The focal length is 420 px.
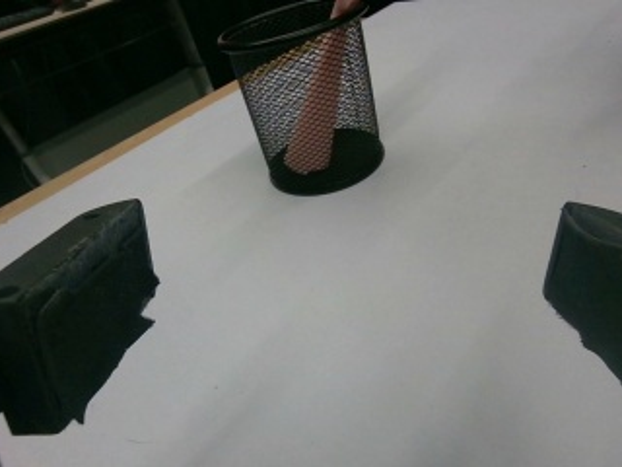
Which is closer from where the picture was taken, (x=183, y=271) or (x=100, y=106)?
(x=183, y=271)

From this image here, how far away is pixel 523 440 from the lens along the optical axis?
0.136m

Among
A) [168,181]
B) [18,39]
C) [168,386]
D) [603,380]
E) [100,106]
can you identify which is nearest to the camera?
[603,380]

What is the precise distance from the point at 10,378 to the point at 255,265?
175 millimetres

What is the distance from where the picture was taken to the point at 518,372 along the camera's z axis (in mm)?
154

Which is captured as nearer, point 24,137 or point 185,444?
point 185,444

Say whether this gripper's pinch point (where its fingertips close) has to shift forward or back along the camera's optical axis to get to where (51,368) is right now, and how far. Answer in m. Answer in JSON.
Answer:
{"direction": "back", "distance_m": 0.046}

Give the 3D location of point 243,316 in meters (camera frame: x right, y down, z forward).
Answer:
(-0.033, 0.041, 0.210)

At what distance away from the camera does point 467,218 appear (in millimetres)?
227

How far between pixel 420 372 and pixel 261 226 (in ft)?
0.459

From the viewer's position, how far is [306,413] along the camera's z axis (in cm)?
16.2

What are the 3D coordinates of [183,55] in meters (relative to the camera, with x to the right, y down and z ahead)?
(-0.551, -0.771, 1.831)

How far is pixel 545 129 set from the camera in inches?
10.93

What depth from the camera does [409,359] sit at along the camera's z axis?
0.556ft

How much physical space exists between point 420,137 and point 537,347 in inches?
7.40

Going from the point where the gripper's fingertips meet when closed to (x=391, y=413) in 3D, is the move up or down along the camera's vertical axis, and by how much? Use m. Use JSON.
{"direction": "down", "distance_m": 0.064}

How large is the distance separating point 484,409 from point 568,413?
1.04 inches

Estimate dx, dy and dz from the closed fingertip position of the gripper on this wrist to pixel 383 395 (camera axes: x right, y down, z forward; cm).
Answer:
(1.6, 6.0, 4.8)

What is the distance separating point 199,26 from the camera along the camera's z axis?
2056mm

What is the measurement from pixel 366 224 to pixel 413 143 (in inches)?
3.76

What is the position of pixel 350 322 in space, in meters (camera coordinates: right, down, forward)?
(0.018, 0.040, 0.191)

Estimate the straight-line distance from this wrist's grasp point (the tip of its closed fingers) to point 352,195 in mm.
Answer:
161

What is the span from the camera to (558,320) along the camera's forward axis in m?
0.166

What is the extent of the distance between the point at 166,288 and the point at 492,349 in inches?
6.80

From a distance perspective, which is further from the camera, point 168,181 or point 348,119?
point 168,181

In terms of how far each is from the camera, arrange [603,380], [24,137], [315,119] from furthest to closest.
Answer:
1. [24,137]
2. [315,119]
3. [603,380]

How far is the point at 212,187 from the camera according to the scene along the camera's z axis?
0.324 m
